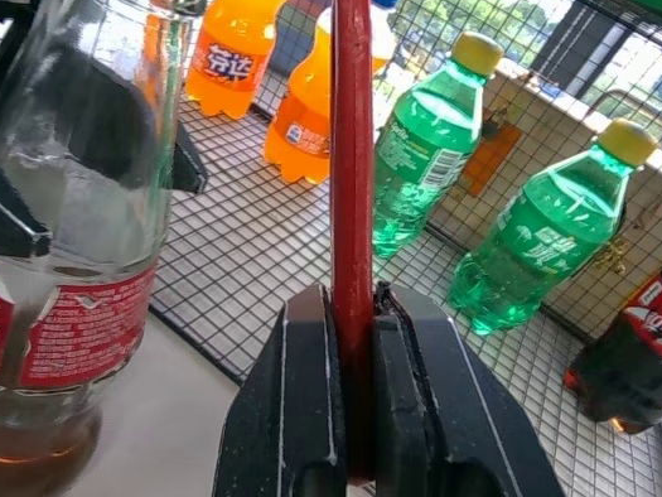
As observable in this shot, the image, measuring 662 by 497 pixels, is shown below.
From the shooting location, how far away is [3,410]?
130mm

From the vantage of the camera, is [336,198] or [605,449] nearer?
[336,198]

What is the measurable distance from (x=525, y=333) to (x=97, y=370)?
0.34 m

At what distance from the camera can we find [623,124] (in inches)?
11.82

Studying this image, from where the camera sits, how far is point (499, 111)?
0.41 m

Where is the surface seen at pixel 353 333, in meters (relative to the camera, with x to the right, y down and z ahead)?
(0.003, 0.013, 0.079)

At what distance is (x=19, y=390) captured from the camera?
0.408ft

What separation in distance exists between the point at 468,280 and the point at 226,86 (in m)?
0.24

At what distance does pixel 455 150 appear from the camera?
321 mm

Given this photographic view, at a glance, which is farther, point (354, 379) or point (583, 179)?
point (583, 179)

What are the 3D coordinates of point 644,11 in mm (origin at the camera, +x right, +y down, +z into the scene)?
(111, -84, 184)

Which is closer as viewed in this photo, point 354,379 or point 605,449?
point 354,379

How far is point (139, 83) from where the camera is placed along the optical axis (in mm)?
115

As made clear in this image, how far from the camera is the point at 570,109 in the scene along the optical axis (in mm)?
400

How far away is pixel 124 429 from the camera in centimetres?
19.3

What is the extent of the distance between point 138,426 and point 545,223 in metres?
0.26

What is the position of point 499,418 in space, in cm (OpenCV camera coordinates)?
(2.1, 2.1, 6.4)

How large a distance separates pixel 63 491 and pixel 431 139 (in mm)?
266

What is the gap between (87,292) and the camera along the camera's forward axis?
119mm

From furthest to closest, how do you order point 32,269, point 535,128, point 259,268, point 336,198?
point 535,128 > point 259,268 > point 32,269 > point 336,198

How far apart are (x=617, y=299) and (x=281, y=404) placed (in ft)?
1.34

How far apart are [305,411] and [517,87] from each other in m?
0.40

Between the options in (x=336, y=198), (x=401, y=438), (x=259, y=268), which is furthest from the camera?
(x=259, y=268)
